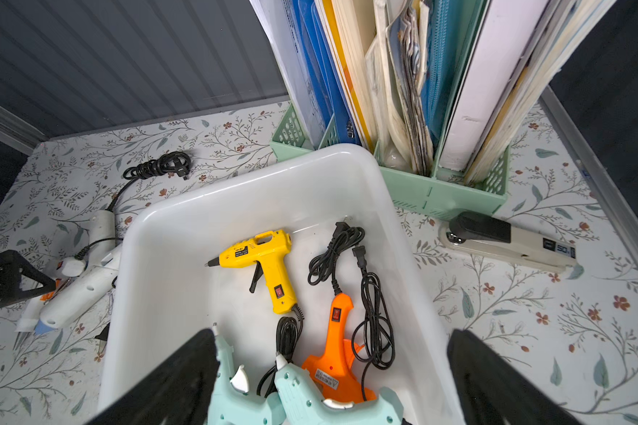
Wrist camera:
Splitting the picture with one vertical line so the mint hot melt glue gun @ (x=237, y=407) and the stapler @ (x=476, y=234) land on different sides, which side gets the stapler: left or right?
right
To keep the stapler in the shot while discarding one half, right or left, which half goes?
left
Would the stapler have a smaller row number than the mint hot melt glue gun @ (x=237, y=407) in an image array where row 0 is the top?
yes
If the image is covered over from the top downward, is the mint hot melt glue gun @ (x=237, y=407) hidden before the stapler?
no
